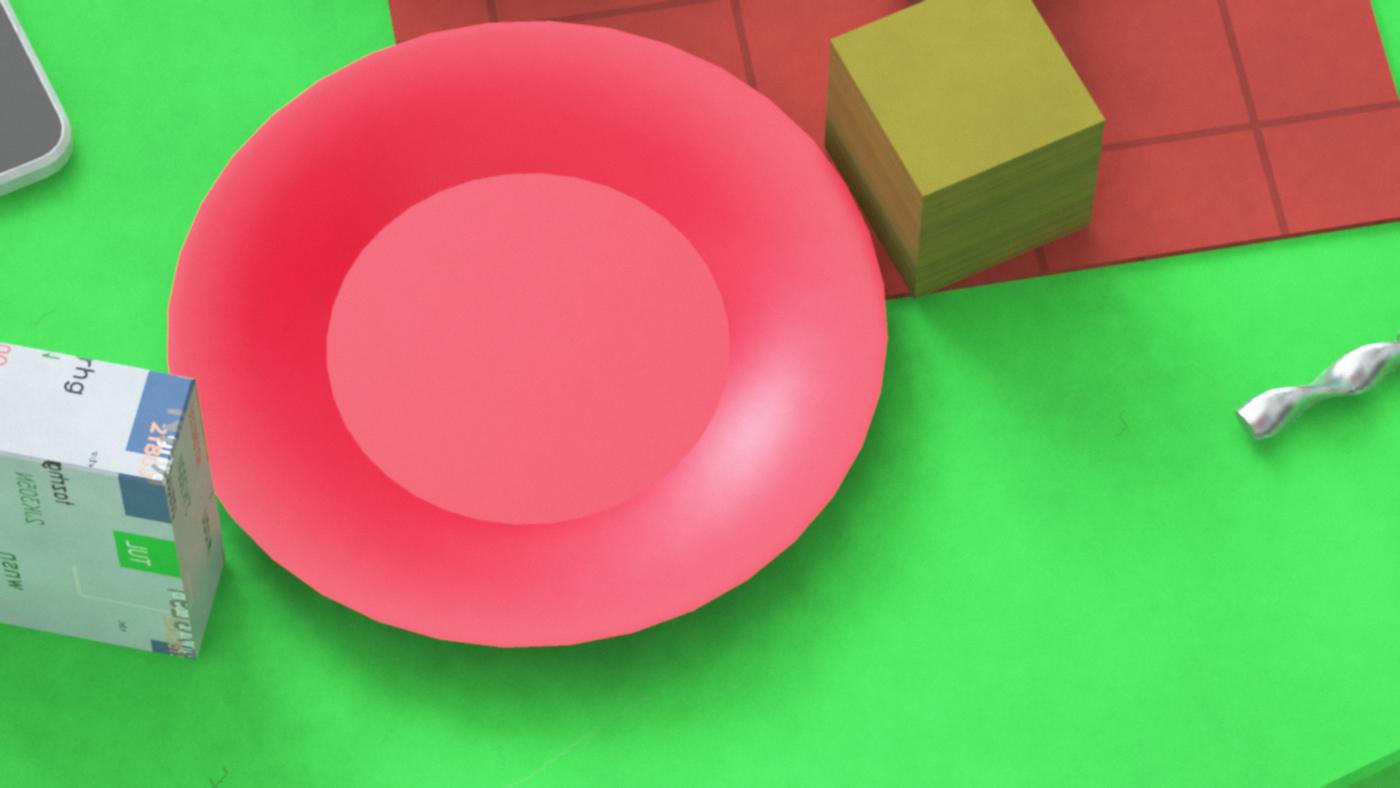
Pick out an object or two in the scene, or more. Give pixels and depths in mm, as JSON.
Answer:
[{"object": "block", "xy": [961, 135], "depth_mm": 1176}]

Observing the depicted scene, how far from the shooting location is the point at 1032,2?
1.19 meters

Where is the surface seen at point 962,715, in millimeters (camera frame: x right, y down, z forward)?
(60, 73, 1159)

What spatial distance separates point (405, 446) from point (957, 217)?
140 millimetres

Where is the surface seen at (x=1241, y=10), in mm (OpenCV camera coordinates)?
(133, -94, 1250)

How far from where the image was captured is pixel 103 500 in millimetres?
1101

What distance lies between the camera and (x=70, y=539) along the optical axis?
112.2 cm

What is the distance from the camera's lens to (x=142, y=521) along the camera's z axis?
1106mm

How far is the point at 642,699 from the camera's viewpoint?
3.807ft

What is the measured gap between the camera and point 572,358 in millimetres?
1196

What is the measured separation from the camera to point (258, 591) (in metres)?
1.17

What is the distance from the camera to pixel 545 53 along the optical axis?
4.023ft

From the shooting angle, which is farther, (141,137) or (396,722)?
(141,137)

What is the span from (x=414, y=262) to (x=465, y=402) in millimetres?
40

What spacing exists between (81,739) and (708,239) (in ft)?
0.63
